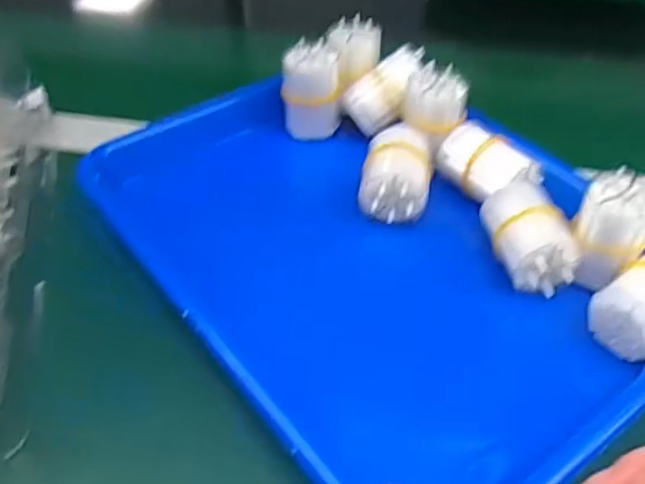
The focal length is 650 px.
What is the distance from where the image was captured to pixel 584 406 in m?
0.323

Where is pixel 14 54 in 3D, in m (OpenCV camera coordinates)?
(-0.895, -0.545, 1.900)

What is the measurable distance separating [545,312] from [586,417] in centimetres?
6.4

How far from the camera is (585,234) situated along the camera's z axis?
0.352 meters

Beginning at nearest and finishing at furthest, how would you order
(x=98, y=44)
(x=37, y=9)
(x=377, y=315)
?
(x=377, y=315)
(x=37, y=9)
(x=98, y=44)

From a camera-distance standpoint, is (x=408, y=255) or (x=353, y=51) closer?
(x=408, y=255)

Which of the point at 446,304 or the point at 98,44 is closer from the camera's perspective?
the point at 446,304

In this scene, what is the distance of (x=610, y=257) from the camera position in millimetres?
352

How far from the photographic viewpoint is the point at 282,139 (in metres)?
0.476

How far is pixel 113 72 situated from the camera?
223.5 cm

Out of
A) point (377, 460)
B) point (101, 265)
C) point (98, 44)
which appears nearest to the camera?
point (377, 460)

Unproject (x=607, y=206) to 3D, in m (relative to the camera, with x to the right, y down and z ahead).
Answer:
(0.148, -0.018, 0.338)

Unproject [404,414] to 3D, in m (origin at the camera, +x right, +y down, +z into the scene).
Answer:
(0.042, 0.088, 0.335)

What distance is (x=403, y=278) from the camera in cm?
39.3

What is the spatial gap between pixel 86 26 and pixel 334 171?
1.932 metres

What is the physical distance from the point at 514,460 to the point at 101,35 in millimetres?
2145

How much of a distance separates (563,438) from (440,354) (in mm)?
75

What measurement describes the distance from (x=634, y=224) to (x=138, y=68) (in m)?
2.183

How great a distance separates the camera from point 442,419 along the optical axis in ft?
1.090

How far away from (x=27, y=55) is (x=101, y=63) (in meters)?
0.280

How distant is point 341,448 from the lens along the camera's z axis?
316mm

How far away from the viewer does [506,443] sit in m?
0.320

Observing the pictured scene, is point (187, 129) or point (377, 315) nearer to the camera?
point (377, 315)
